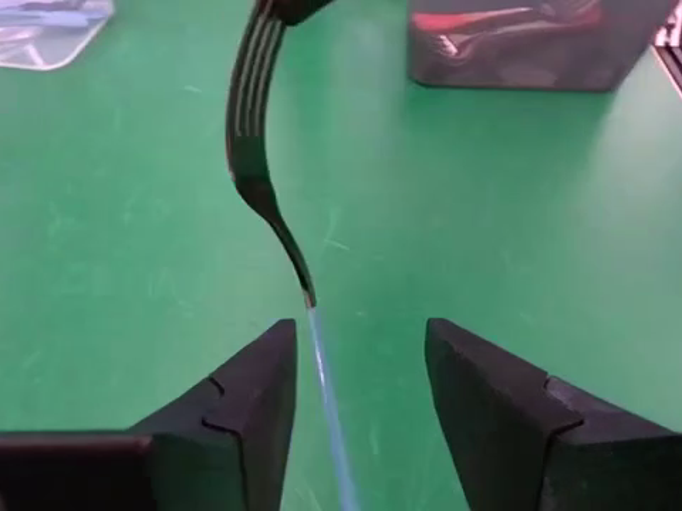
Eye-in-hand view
From where this photo was taken, how far away is the spot at pixel (614, 100)? (in inches) Return JSON.

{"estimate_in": 14.9}

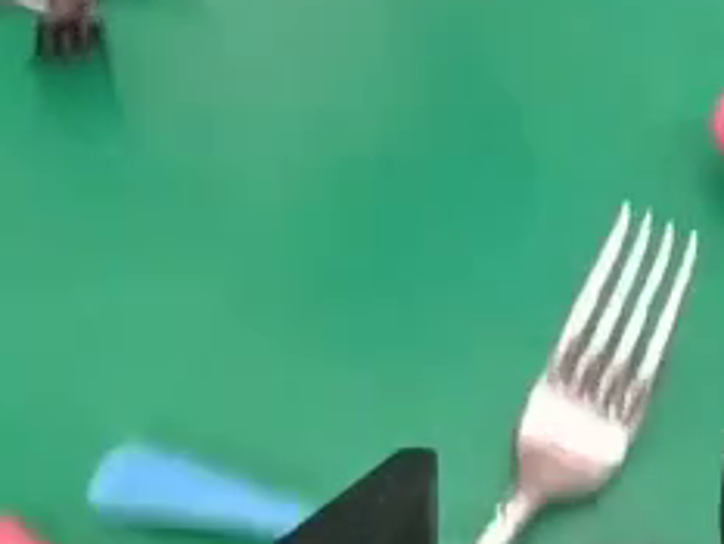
From where this photo was taken, how far away is the spot at pixel (417, 377)? (in inches) Return JSON.

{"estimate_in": 10.1}

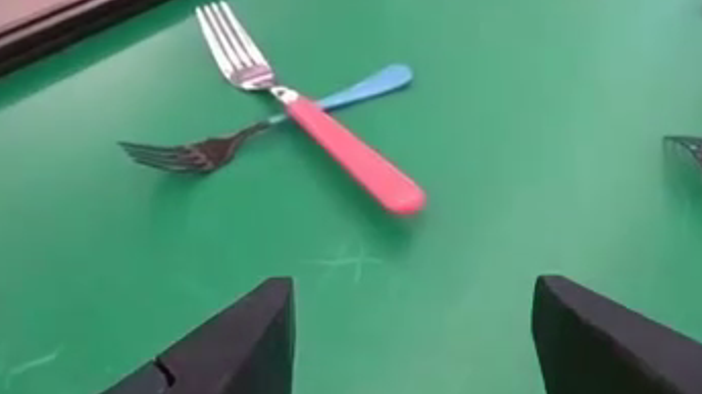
From where this photo was taken, how far away is the spot at pixel (309, 70)? (in inches) Return JSON.

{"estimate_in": 15.6}

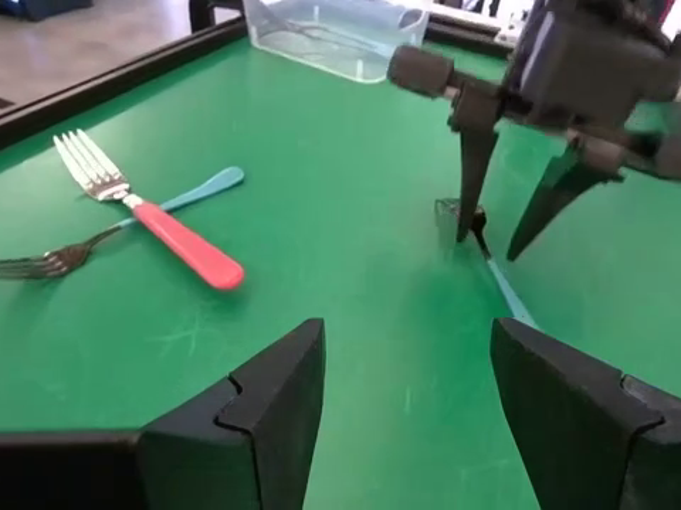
From where this photo was taken, how far away is the spot at pixel (375, 166)? (in inches) Return JSON.

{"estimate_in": 15.0}

